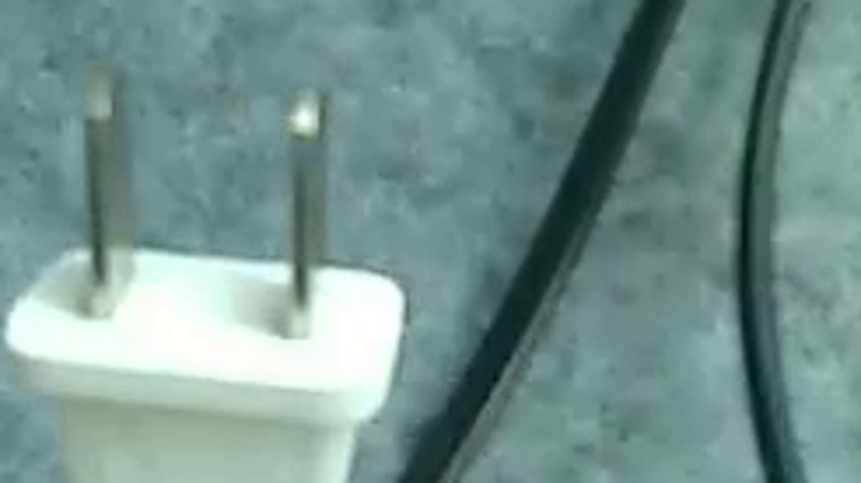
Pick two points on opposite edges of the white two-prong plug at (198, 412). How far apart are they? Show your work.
True span ~ 2.3 cm
Endpoints: (7, 345), (347, 465)
Apparent span = sqrt((347 - 7)**2 + (465 - 345)**2) = 361 px
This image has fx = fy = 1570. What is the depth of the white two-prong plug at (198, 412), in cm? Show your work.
Distance = focal length * true span / apparent span = 1570 * 2.3 / 361 = 10.0 cm
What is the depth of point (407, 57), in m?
0.159
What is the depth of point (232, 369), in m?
0.096
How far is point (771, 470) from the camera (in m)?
0.140
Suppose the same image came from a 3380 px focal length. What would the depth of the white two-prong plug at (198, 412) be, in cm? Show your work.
Distance = focal length * true span / apparent span = 3380 * 2.3 / 361 = 21.5 cm
